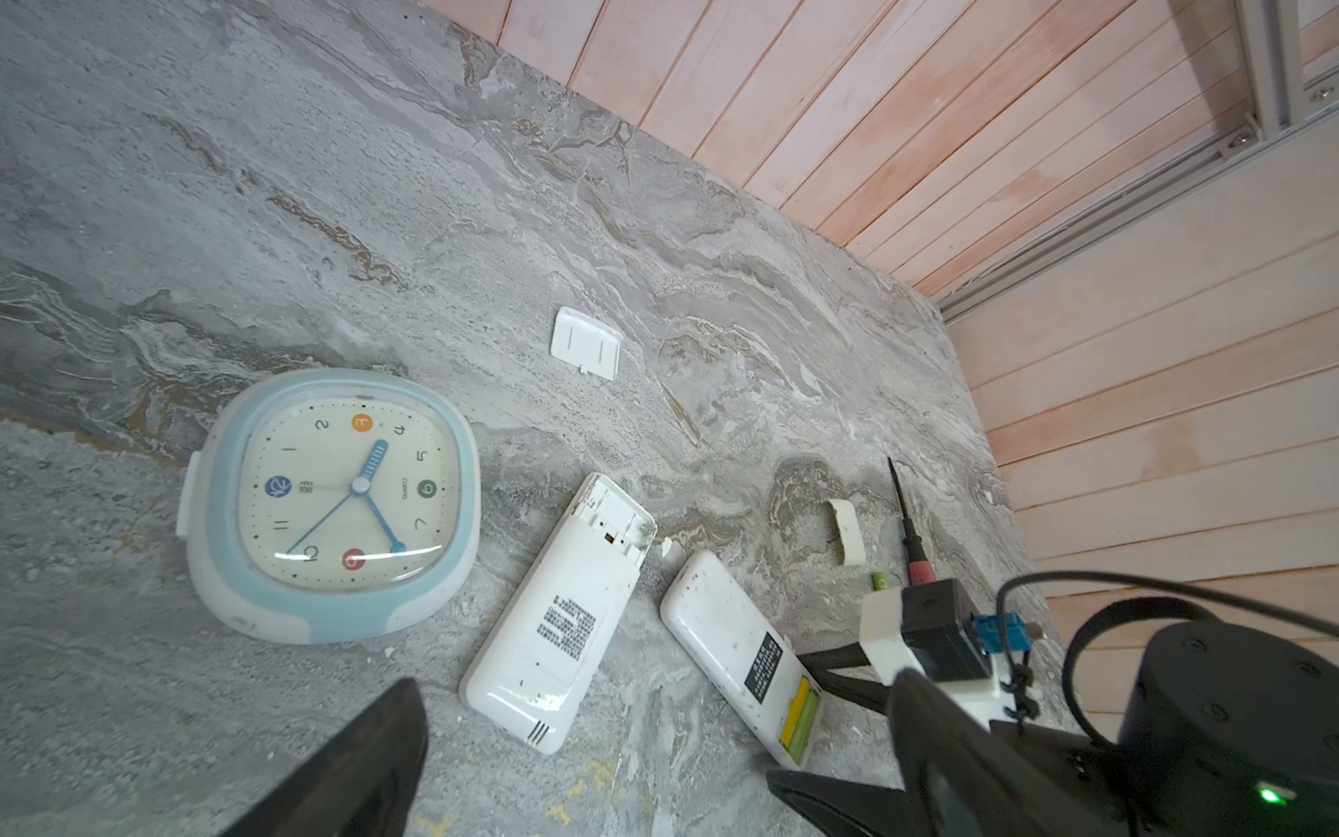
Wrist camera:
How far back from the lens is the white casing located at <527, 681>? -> 214 millimetres
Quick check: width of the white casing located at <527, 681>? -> 54 millimetres
